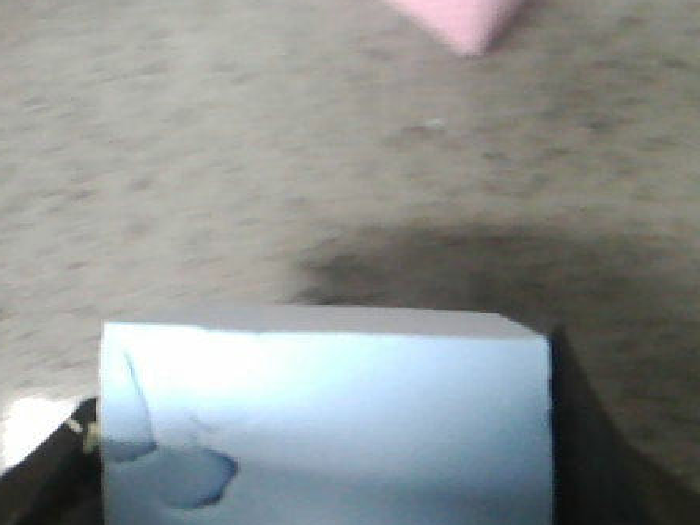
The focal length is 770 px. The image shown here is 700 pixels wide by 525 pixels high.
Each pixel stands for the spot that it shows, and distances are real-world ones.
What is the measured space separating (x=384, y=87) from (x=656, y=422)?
0.106m

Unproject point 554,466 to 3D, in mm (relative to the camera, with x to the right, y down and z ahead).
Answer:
(26, 26, 101)

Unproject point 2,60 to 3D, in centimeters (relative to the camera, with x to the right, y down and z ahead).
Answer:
(-9.7, -5.7, 21.1)

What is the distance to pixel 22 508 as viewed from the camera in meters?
0.082

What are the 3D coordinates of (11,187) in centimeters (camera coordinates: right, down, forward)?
(-9.3, -2.1, 20.9)

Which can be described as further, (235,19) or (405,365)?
(235,19)

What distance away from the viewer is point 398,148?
7.96 inches

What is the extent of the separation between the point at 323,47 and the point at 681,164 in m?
0.095

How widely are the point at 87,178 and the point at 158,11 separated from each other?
0.163 ft

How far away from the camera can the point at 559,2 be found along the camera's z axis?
20.1 centimetres

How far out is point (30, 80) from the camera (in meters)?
0.211

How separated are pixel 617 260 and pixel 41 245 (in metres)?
0.150

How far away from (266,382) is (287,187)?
0.351 ft

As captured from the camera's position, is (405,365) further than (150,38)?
No

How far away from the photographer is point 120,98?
208 mm

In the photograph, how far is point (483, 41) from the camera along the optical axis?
19.3cm

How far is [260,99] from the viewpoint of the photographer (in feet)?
0.674

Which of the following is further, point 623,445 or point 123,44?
point 123,44

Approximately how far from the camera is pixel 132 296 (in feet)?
0.673

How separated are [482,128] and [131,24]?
0.099 meters

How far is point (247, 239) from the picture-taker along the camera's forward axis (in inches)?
8.02
